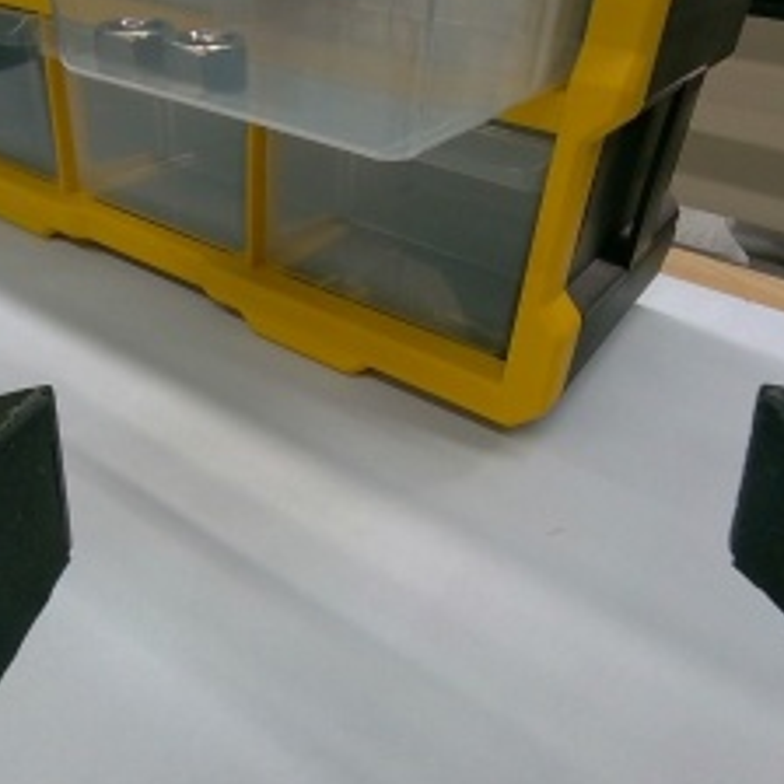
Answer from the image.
Before I do anything, I need to know how wide the small nut seen at column 204, row 50 is. Answer in cm.
=> 1.3
